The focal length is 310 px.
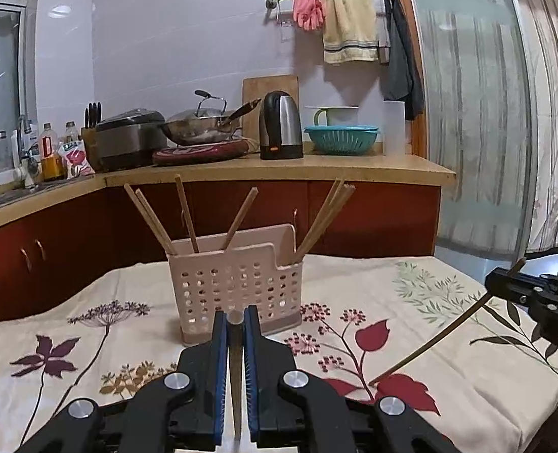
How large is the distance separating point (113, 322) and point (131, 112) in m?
1.00

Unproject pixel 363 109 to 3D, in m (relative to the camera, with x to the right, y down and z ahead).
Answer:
(0.384, -0.511, 1.261)

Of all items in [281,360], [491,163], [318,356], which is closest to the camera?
[281,360]

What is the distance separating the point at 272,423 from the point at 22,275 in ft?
2.97

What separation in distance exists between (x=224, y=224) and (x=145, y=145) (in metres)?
0.52

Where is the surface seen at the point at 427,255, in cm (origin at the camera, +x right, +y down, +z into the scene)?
(43.8, 7.8, 83.3)

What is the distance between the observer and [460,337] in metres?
0.40

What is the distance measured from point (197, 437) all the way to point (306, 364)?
35.1cm

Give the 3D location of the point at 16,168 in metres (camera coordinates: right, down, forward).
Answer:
(-1.141, -0.280, 0.990)

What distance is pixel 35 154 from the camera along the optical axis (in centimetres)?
103.5

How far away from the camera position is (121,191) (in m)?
0.98

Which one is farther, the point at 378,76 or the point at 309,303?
the point at 378,76

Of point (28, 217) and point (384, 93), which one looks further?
point (384, 93)

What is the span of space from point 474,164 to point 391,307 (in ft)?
4.53

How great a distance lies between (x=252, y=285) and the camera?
40.9cm

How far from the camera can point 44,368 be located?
0.32 metres

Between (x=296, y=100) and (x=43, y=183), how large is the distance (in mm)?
1161

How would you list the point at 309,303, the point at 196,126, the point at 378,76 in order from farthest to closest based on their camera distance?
the point at 378,76 → the point at 196,126 → the point at 309,303

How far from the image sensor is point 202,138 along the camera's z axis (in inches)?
42.87

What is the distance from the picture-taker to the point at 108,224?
40.01 inches

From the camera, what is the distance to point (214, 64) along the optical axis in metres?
1.33

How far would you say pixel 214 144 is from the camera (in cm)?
105.4

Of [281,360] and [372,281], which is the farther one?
[372,281]
